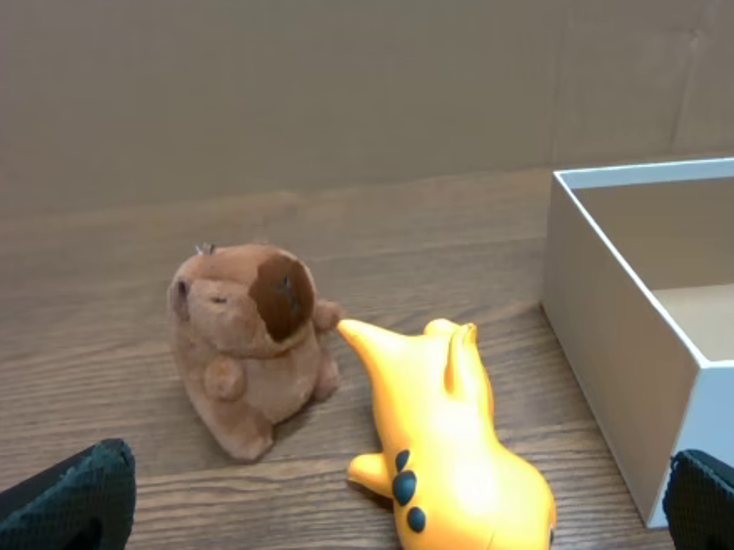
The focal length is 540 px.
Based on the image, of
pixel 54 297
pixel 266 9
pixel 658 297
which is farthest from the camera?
pixel 266 9

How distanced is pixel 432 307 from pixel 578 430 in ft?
0.473

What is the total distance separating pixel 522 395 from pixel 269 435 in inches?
5.89

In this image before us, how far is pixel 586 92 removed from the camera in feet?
1.855

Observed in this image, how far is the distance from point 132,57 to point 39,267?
21.5cm

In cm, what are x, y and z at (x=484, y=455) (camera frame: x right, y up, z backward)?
(4.7, -7.3, -21.4)

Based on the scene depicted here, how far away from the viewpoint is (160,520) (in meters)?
0.277

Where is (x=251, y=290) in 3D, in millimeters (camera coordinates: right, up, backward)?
(-55, -8, -264)

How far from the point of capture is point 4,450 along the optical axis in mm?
329

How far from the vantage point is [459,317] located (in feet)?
1.286

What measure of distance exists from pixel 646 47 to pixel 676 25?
3.4 centimetres

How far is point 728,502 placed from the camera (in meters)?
0.074

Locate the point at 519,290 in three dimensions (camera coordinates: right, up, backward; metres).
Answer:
(0.118, -0.012, -0.413)

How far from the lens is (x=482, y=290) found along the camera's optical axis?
1.370ft

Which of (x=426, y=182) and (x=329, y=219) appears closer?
(x=329, y=219)

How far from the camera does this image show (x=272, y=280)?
0.880 feet

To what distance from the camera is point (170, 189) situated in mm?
605

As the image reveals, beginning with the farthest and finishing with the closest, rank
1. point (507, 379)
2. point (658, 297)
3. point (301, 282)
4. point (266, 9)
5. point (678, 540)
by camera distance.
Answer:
point (266, 9)
point (658, 297)
point (507, 379)
point (301, 282)
point (678, 540)

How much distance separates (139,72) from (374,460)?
0.451 metres

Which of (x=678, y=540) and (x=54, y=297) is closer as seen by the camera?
(x=678, y=540)

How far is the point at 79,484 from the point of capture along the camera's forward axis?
0.268ft

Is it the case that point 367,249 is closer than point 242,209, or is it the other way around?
point 367,249

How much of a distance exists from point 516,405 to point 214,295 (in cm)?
18.2
